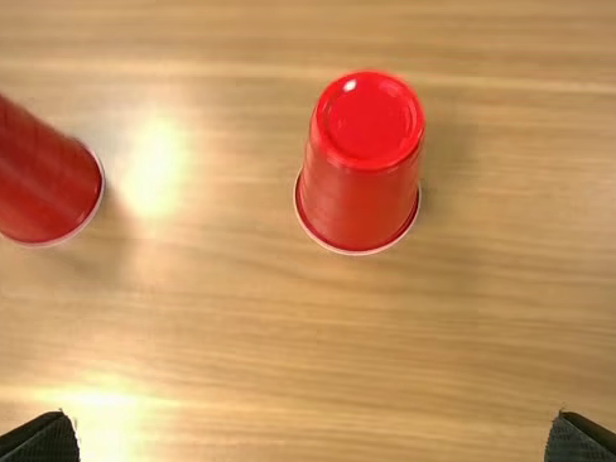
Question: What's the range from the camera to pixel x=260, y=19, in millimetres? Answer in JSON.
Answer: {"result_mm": 433}

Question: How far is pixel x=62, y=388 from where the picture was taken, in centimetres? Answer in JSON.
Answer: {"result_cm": 35.0}

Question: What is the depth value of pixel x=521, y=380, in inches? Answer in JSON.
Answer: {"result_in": 13.3}

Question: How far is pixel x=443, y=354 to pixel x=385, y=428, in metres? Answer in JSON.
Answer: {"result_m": 0.067}

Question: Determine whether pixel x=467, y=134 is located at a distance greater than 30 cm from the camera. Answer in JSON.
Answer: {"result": true}

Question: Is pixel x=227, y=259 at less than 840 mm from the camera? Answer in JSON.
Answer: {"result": true}

